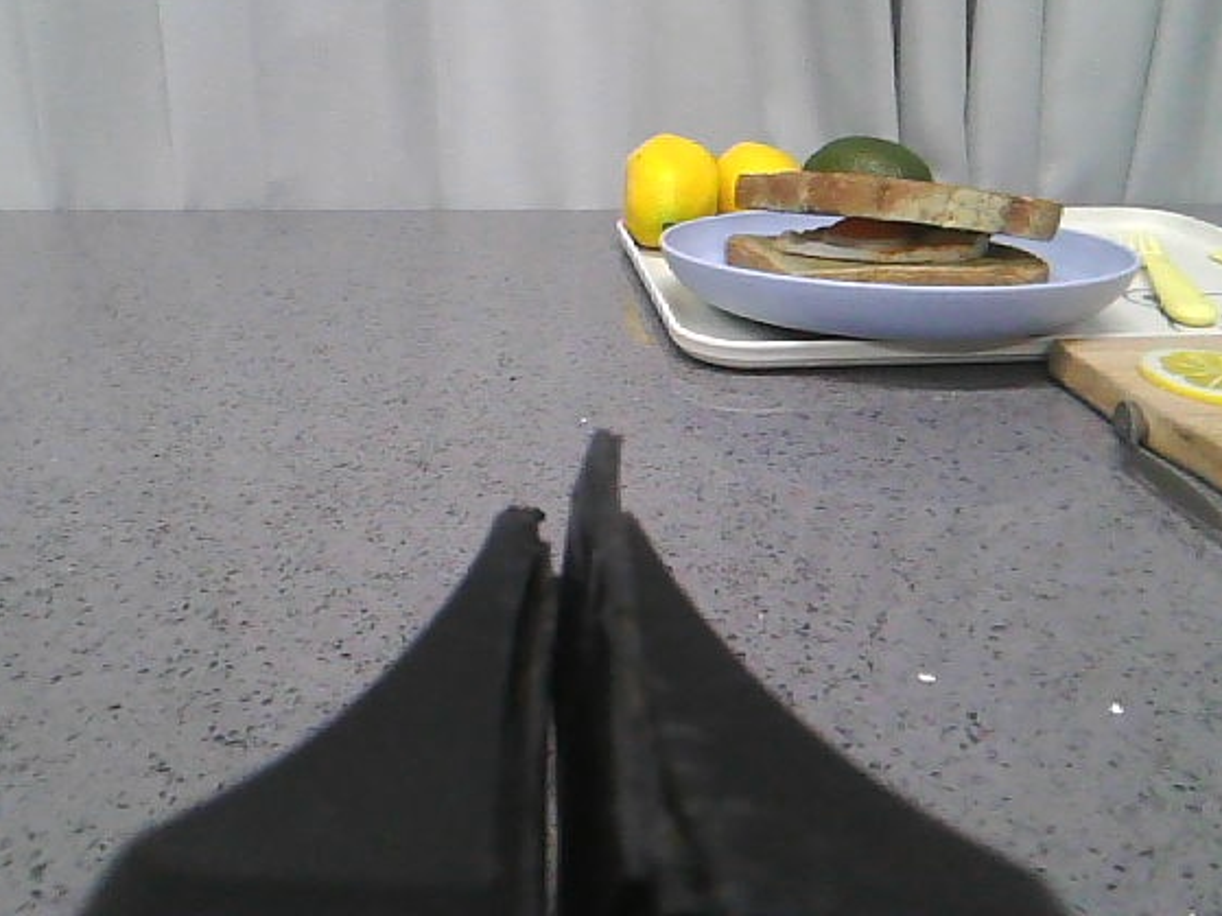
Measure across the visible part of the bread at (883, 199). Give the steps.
Physical size: about 15.1 cm
Edge pixels: (738, 185), (1058, 217)
Size in the image = sqrt((1058 - 738)^2 + (217 - 185)^2) = 322 px
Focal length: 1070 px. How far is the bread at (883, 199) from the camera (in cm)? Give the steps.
Depth = focal length * physical size / size in the image = 1070 * 15.1 / 322 = 50.2 cm
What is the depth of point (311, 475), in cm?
37.5
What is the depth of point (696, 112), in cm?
77.9
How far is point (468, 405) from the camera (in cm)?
43.6
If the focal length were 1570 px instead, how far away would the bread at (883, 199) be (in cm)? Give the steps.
Depth = focal length * physical size / size in the image = 1570 * 15.1 / 322 = 73.6 cm
